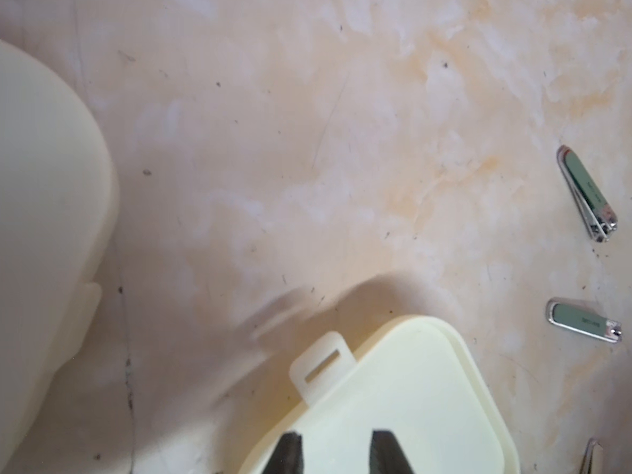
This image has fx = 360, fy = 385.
Q1. Determine whether the lid near column 409, row 386 is within 1 inch of the end-effector fingertips. Return a boolean.
A1. False

